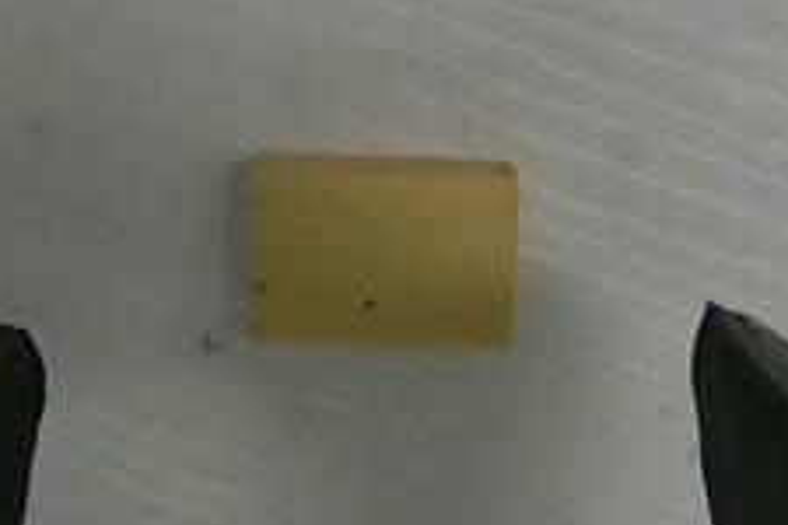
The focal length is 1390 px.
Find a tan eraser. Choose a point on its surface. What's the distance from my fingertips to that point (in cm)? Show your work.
Where the fingertips would meet: at (364, 349), depth ~ 14.9 cm
Tan eraser: at (379, 250), depth ~ 16.8 cm
Ahead = object depth - fingertip depth = 16.8 - 14.9 = 1.9 cm
Right of the fingertips ~ 0.1 cm
Down from the fingertips ~ -1.0 cm
Distance = sqrt(ahead**2 + right**2 + down**2) = sqrt(1.9**2 + 0.1**2 + (-1.0)**2) = 2.1 cm
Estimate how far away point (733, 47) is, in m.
0.176
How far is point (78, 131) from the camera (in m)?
0.173
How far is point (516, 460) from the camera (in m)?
0.186
